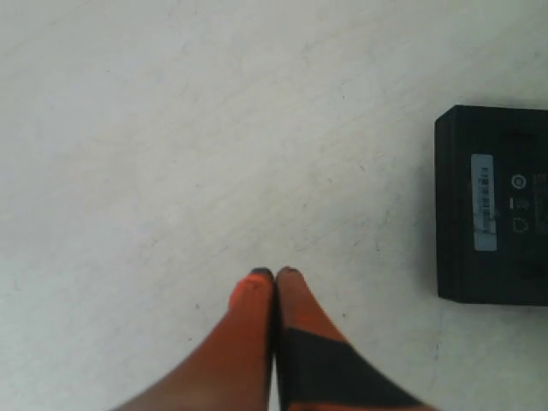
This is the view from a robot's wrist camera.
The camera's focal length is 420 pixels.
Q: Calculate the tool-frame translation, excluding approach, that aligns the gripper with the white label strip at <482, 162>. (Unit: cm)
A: Right: 8.3 cm; up: 2.1 cm.
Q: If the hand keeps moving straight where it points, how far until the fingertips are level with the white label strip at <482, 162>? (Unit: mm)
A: Around 63 mm.
